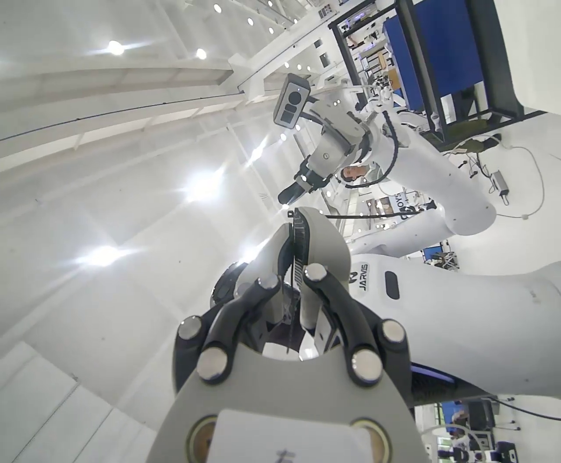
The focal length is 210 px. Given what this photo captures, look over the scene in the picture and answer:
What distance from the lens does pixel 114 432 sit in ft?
10.343

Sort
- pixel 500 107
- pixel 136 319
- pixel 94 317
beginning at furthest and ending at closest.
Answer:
pixel 136 319 → pixel 94 317 → pixel 500 107

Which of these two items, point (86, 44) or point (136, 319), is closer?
point (86, 44)

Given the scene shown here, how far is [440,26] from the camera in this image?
3.774ft

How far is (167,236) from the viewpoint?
11.642ft

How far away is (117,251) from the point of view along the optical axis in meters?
3.067

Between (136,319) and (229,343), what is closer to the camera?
(229,343)

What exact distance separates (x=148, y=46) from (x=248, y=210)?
3287 mm

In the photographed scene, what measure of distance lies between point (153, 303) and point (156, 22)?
4.667 meters

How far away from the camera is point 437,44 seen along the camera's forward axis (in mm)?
1188

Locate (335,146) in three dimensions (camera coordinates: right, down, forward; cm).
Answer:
(6.0, -9.7, 27.0)

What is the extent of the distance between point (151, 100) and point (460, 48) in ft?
13.375

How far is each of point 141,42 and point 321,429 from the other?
4689 mm

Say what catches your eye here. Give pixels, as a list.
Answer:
- zip tie [292,275]

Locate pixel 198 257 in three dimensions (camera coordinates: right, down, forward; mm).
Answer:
(-1705, 661, 3912)

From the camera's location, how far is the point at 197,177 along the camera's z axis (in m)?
3.959

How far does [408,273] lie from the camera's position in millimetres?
423

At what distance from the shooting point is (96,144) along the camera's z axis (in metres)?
2.825
